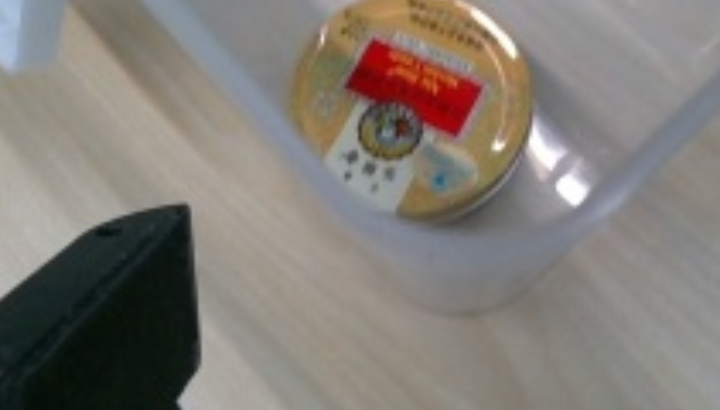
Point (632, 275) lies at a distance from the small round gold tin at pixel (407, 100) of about 9 cm.
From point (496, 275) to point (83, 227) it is 13 cm.
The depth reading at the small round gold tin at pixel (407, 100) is 22 cm.
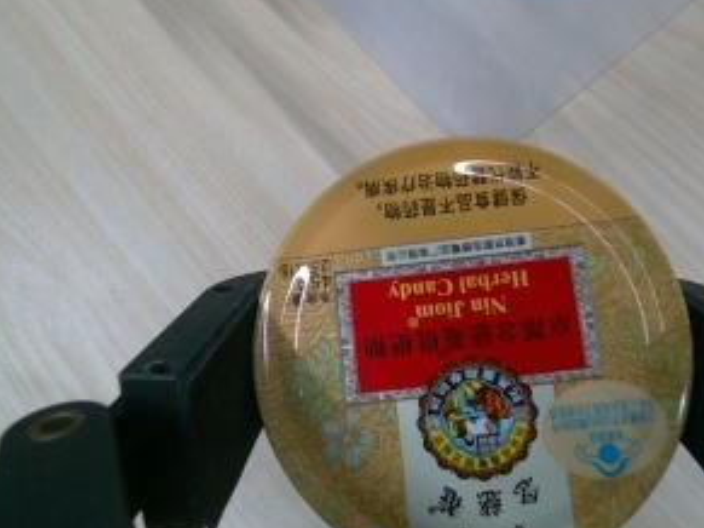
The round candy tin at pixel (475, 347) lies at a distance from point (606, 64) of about 20 cm.
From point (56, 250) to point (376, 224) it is 18 cm.
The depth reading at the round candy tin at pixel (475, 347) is 7 cm.
